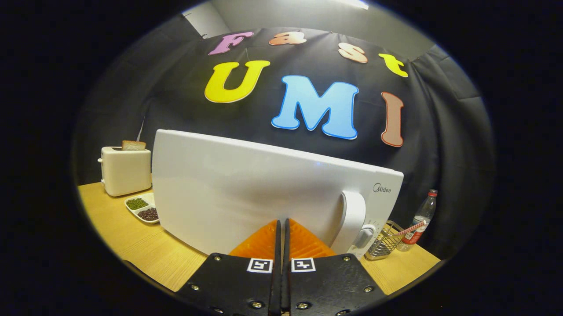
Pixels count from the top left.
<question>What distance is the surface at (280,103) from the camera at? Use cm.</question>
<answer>52.1 centimeters, roughly.</answer>
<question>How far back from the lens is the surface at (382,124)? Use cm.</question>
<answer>Roughly 48.7 centimeters.</answer>
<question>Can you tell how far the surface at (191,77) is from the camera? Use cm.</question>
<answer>Depth: 52.5 centimeters.</answer>
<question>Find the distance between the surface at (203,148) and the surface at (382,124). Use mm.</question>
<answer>Somewhere around 630 millimeters.</answer>
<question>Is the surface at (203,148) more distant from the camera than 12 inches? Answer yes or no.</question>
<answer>no</answer>
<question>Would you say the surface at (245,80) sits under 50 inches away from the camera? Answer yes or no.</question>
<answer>yes</answer>
